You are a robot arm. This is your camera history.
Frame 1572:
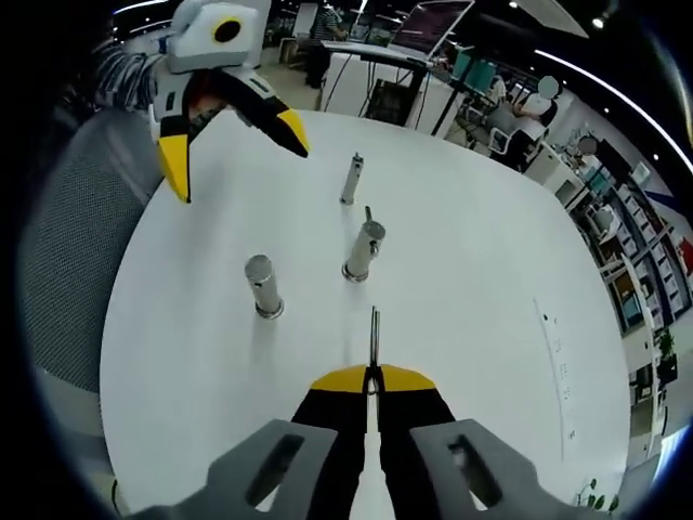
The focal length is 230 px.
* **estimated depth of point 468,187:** 39.7 centimetres
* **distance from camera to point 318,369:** 17.1 centimetres
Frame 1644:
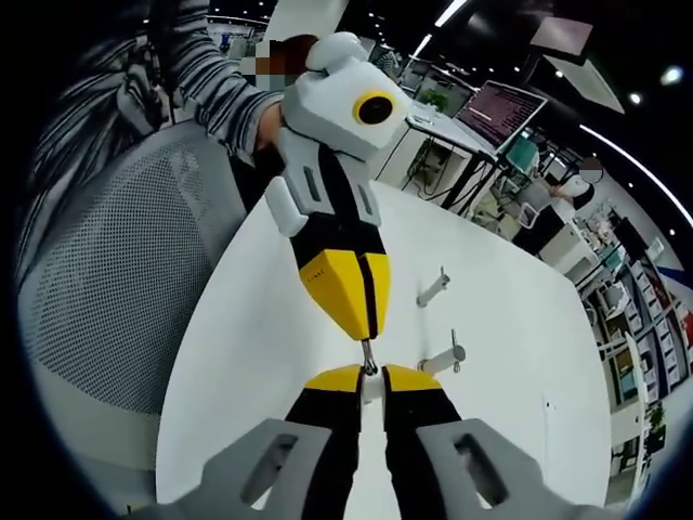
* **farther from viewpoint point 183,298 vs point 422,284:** point 422,284
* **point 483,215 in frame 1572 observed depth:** 35.9 centimetres
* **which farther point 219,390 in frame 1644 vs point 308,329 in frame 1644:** point 308,329 in frame 1644
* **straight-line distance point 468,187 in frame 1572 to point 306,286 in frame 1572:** 36.5 centimetres
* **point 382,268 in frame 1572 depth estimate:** 24.1 centimetres
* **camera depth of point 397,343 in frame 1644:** 27.0 centimetres
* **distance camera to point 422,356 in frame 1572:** 19.9 centimetres
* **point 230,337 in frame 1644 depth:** 20.4 centimetres
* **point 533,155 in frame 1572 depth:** 233.8 centimetres
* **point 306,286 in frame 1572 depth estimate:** 20.8 centimetres
